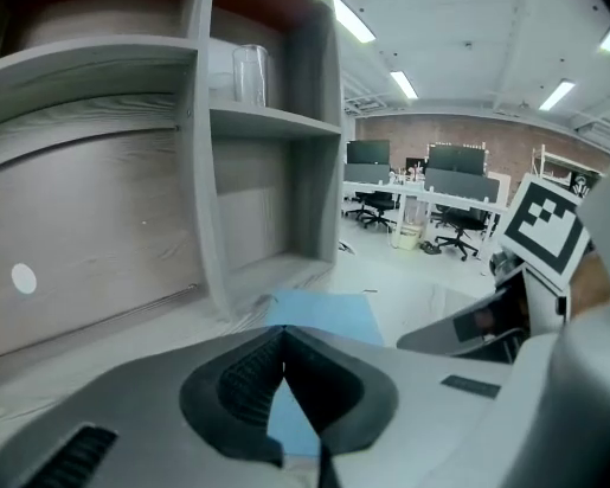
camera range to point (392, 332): 22.6 cm
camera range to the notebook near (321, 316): 25.6 cm
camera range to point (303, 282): 33.6 cm
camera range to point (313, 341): 8.7 cm
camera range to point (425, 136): 389.7 cm
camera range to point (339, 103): 28.2 cm
